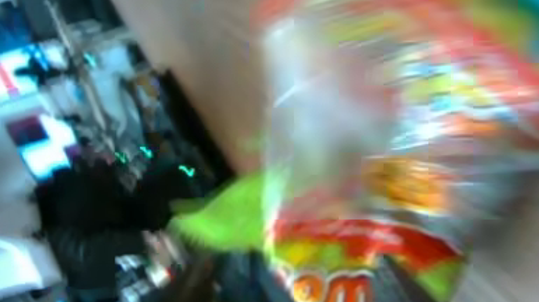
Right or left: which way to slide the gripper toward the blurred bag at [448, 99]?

right

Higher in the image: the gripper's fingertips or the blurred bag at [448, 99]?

the blurred bag at [448, 99]

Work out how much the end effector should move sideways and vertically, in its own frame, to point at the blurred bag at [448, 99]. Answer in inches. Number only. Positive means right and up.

1.4, 1.2

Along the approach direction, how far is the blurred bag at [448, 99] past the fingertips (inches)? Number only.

0.9

